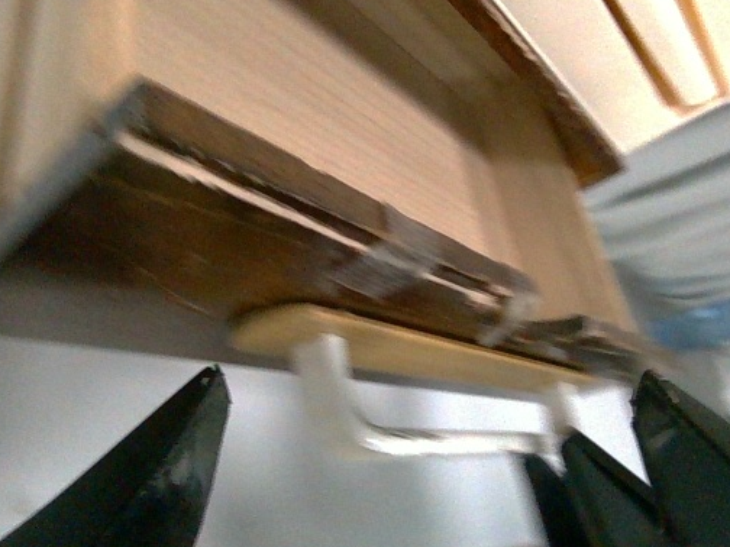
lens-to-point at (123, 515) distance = 68 mm.
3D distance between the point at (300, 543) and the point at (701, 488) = 292 mm.
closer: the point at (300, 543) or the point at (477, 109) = The point at (300, 543).
